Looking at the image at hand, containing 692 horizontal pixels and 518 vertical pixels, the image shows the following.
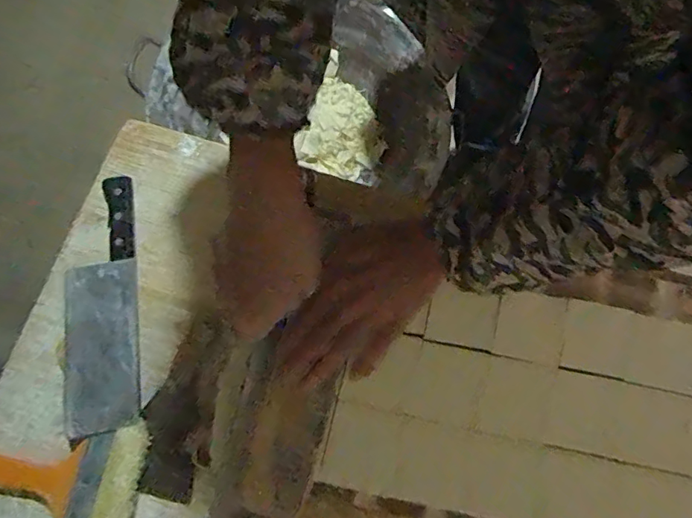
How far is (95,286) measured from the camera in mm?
571

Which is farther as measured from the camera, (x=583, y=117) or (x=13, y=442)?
(x=13, y=442)

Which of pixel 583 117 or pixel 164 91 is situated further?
pixel 164 91

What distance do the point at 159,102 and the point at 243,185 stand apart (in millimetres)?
361

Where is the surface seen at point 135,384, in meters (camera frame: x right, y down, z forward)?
(-0.215, 0.126, 0.559)

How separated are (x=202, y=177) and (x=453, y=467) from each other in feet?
1.366

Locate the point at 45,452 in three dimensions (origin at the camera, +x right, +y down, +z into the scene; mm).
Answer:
(-301, 192, 566)

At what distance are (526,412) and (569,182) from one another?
258mm

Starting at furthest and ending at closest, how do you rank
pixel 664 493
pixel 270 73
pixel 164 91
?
pixel 164 91, pixel 664 493, pixel 270 73

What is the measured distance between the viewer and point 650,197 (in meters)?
0.289

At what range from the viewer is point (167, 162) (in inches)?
23.82

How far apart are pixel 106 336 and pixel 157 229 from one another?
0.403 ft

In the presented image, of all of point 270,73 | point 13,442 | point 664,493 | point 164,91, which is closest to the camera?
point 270,73

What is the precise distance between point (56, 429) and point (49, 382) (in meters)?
0.047

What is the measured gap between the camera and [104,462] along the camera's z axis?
54.5 cm

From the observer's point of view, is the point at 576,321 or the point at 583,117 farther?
the point at 576,321

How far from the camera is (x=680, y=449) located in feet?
1.575

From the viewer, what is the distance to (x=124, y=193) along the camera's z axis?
596mm

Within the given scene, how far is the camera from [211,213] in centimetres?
59.6

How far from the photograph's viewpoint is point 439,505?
51.2cm

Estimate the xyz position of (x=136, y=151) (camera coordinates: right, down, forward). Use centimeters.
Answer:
(-24.4, -12.9, 60.8)

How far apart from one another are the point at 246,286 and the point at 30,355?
234mm

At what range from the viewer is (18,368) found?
58.4 cm
